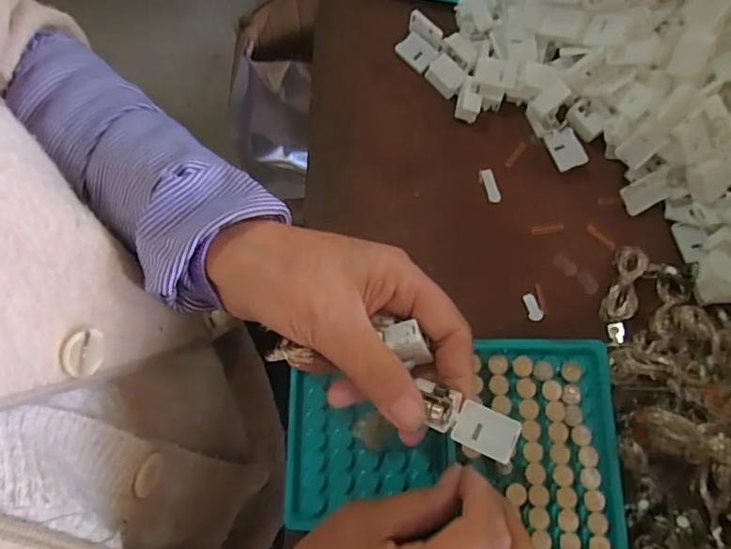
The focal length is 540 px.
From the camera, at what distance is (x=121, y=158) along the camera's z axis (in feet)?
0.902

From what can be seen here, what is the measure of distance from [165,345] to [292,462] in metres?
0.099

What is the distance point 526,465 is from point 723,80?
0.270m

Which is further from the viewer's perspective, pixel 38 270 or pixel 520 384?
pixel 520 384

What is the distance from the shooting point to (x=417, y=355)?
0.266 m

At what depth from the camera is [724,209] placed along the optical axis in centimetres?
34.8

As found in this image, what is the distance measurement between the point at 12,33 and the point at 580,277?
1.217 feet

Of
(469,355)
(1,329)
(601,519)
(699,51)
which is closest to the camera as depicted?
(1,329)

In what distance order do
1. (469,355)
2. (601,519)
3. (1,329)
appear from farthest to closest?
1. (601,519)
2. (469,355)
3. (1,329)

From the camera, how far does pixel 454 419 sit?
24.8 cm

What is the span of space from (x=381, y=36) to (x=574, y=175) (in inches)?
6.61

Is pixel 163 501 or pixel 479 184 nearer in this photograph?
pixel 163 501

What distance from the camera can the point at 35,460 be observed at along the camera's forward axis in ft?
0.746

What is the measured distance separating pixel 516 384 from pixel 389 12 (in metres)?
0.275

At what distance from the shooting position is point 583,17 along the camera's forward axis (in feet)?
1.121

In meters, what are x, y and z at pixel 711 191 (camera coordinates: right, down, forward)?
(0.220, -0.053, 0.343)

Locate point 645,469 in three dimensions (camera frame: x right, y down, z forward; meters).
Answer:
(0.153, 0.106, 0.294)

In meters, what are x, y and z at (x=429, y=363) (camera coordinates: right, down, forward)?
(0.033, 0.045, 0.274)

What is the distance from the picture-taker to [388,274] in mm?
255

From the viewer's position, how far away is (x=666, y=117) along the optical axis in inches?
13.13

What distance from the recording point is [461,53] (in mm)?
377

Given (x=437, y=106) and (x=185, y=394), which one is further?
(x=437, y=106)

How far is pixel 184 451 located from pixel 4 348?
0.470 feet
